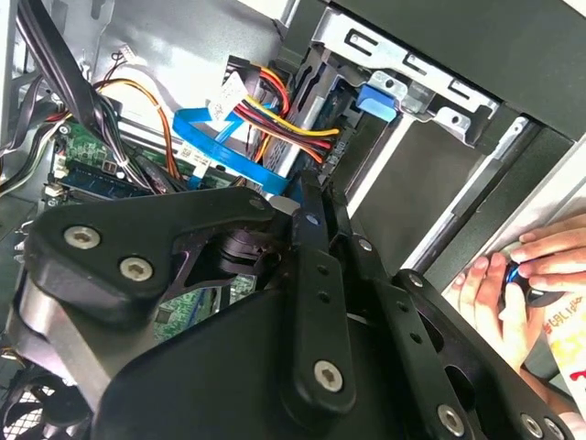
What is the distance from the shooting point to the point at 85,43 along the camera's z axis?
0.216m

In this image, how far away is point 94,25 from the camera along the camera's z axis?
212 mm

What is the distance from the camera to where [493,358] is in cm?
9.5

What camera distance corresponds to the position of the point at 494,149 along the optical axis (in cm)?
15.6

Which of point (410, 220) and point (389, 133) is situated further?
point (410, 220)

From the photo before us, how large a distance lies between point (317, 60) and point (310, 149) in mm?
67

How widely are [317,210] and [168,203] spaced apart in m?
0.053

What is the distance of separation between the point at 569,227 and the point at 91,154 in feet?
1.550

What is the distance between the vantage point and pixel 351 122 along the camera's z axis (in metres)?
0.161

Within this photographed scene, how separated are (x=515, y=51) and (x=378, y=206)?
0.153 metres

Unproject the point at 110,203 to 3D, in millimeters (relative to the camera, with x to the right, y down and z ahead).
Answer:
(-40, -3, 80)

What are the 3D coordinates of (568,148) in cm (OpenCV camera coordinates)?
(11.9, -3.0, 15.4)

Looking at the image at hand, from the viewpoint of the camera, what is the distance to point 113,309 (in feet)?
0.213

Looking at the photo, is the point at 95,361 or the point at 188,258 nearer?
the point at 95,361

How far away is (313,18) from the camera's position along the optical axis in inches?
4.90

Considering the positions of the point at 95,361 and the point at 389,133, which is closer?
the point at 95,361

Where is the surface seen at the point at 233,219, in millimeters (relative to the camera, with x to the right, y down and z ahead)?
(-16, 0, 99)

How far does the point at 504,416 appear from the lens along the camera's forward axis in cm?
7.9

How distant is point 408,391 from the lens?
6.9cm

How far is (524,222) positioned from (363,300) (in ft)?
1.249

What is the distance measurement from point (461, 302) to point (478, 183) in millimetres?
306

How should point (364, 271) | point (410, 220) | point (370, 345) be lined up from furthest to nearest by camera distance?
point (410, 220)
point (364, 271)
point (370, 345)

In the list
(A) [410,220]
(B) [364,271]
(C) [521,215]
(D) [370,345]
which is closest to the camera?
(D) [370,345]
